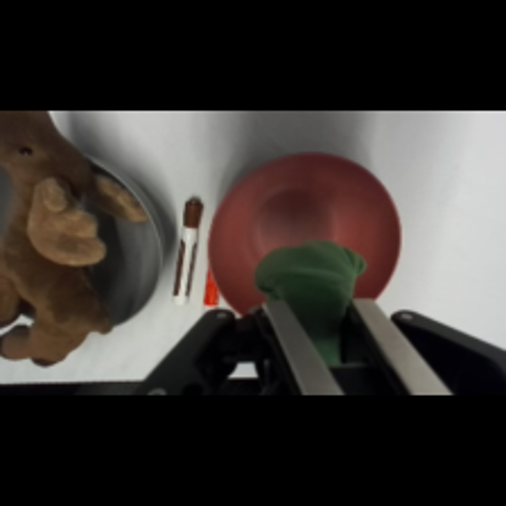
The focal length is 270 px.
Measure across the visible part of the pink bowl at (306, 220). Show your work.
Actual size ≈ 16.6 cm
Edge pixels: (212, 239), (398, 220)
Size in pixels = sqrt((398 - 212)^2 + (239 - 220)^2) = 187 px
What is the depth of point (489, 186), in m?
0.286
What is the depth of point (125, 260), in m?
0.309
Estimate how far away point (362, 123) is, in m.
0.262
